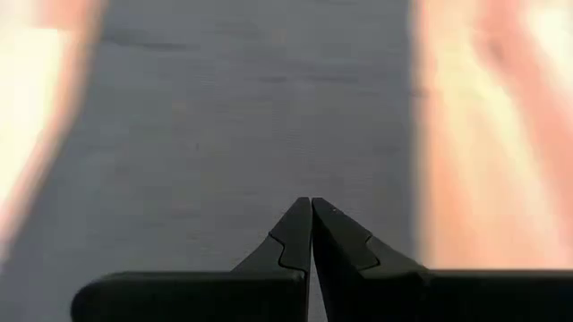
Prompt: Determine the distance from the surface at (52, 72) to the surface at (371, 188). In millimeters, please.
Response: 235

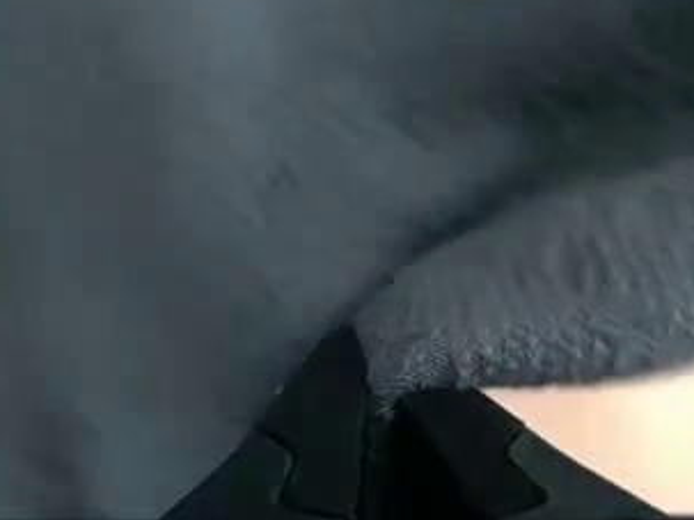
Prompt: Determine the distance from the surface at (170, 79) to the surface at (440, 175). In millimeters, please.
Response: 56

